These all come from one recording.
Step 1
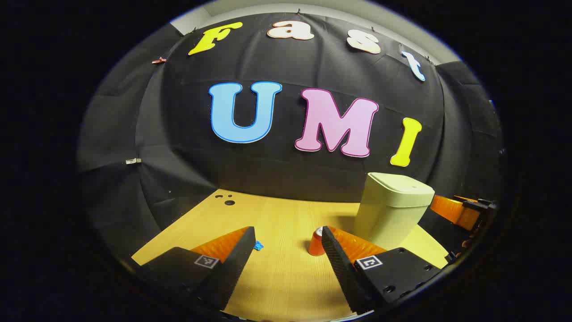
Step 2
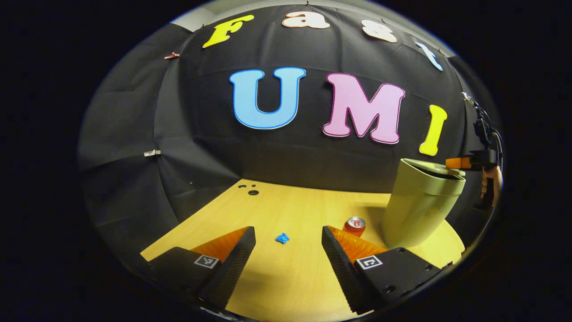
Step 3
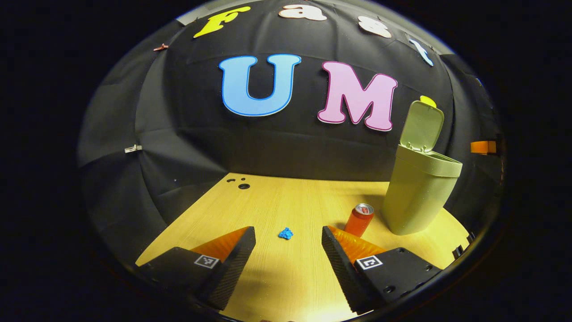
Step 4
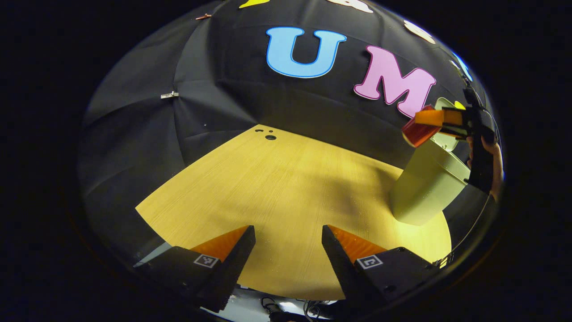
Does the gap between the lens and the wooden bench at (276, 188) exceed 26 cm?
yes
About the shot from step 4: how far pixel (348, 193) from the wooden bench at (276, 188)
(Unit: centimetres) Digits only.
23.5
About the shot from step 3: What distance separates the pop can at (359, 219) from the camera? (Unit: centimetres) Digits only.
30.3
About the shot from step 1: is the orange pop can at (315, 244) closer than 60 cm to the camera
yes
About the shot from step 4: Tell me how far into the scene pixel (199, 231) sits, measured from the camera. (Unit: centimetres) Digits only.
23.2
